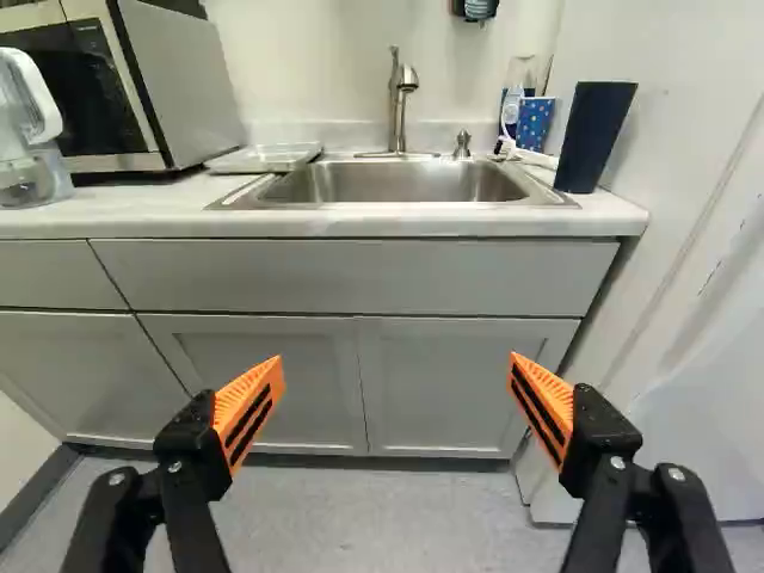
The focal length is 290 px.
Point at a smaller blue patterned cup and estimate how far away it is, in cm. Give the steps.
Location: (537, 110)
Opposite edges: (519, 121), (551, 126)
Apparent span = √((551 − 519)² + (126 − 121)²) = 32 px
True span ≈ 8.4 cm
Distance from the camera = focal length × true span / apparent span = 290 × 8.4 / 32 = 76.1 cm
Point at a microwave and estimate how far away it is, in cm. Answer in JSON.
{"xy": [134, 71], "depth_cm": 50.9}
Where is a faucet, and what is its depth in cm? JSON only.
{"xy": [404, 80], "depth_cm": 59.2}
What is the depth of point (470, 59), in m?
0.813
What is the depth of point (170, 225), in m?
0.467
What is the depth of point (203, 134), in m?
0.698
